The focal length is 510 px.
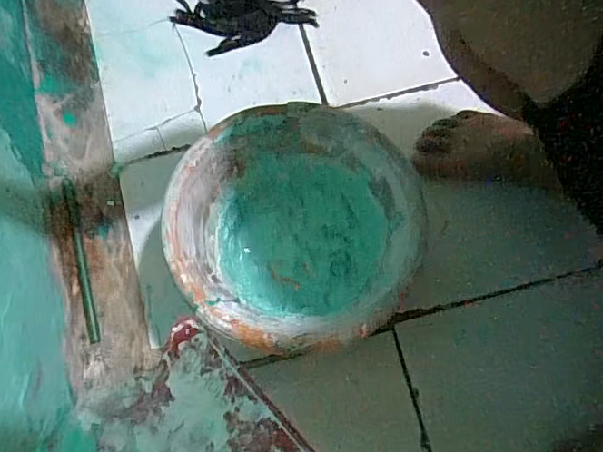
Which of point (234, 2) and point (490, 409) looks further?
point (234, 2)

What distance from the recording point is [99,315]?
0.638 m

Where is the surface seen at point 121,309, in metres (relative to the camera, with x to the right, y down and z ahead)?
(-0.228, 0.106, 0.636)

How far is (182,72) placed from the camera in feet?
2.348

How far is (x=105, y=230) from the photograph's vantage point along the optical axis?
0.663 m

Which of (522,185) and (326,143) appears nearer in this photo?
(326,143)

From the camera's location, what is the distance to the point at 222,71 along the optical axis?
717mm

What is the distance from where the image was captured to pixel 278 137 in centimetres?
54.4

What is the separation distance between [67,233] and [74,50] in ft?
0.907

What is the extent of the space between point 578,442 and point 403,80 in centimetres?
51.1

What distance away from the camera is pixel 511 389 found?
0.633 metres

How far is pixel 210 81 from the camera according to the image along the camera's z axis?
2.341ft

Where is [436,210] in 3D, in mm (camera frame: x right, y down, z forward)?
(178, -21, 673)

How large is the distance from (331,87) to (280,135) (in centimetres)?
21.8

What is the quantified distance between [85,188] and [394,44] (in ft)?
1.570

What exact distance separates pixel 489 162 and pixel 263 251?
31.5cm

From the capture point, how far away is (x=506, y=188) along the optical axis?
663mm

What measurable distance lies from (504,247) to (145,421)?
509mm

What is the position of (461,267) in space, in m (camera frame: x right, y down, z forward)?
(0.210, 0.054, 0.670)

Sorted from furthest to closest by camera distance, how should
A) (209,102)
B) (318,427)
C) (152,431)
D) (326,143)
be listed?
(209,102) > (318,427) > (326,143) > (152,431)

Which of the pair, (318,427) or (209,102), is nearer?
(318,427)

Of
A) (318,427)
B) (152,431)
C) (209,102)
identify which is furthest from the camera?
(209,102)

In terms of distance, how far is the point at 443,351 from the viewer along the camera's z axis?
650 millimetres
